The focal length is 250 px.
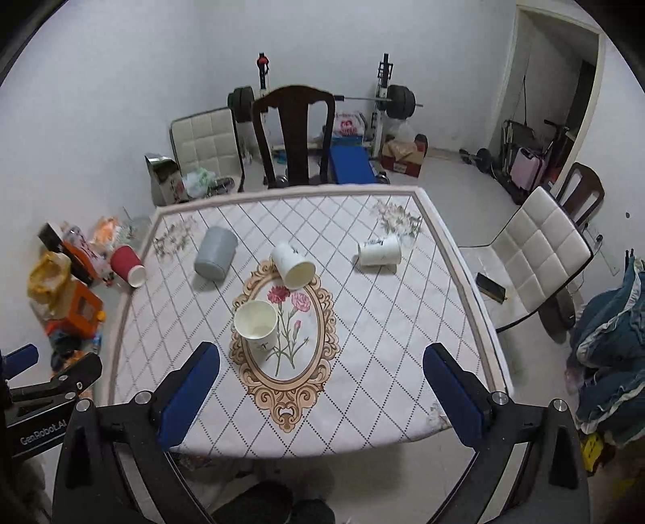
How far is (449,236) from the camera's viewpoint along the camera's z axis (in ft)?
2.07

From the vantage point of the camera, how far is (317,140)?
2107mm

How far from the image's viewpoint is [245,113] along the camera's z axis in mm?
1588

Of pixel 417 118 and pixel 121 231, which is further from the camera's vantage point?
pixel 417 118

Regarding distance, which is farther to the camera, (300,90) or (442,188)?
(442,188)

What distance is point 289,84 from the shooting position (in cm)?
170.3

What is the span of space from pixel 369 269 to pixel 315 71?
204.8 cm

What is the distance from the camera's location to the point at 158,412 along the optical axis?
0.207ft

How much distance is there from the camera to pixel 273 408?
1.273ft

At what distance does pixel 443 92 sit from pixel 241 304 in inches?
106.95

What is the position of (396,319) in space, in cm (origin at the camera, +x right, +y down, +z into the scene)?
(15.7, 9.5, 49.2)

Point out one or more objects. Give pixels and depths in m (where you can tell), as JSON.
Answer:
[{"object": "phone", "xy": [491, 287], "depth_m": 0.873}, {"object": "dark wooden chair", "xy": [294, 136], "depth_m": 1.143}, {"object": "white paper cup", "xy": [256, 325], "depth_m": 0.407}, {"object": "table", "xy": [363, 423], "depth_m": 0.373}, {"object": "red cup", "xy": [128, 265], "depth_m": 0.490}, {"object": "white padded chair", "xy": [536, 258]}]

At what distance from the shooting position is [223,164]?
50.90 inches

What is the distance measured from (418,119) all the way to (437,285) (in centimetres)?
238.2

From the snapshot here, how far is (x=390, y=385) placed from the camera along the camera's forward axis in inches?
16.24

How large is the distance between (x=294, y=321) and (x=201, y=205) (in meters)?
0.51

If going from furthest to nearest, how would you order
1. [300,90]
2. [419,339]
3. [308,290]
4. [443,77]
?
[443,77]
[300,90]
[308,290]
[419,339]

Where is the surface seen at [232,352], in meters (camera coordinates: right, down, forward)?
(-0.174, 0.155, 0.449)
